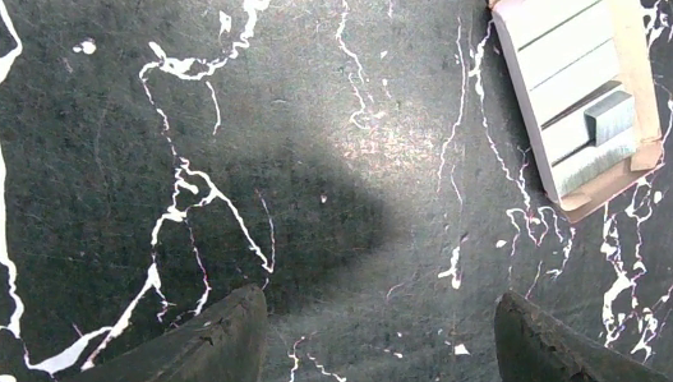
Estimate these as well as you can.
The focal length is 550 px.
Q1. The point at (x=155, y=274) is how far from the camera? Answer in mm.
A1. Close to 156 mm.

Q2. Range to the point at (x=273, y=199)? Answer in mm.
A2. 160 mm from the camera.

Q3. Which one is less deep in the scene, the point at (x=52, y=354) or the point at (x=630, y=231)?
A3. That's the point at (x=52, y=354).

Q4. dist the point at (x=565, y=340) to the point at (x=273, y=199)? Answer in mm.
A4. Just about 90 mm.

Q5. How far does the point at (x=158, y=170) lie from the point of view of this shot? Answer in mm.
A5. Maybe 148 mm.

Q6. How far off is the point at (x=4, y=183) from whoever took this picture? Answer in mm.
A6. 139 mm or so.

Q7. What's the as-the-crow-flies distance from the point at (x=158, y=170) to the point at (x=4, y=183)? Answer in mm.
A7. ~35 mm

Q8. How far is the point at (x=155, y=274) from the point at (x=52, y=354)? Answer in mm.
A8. Around 35 mm.

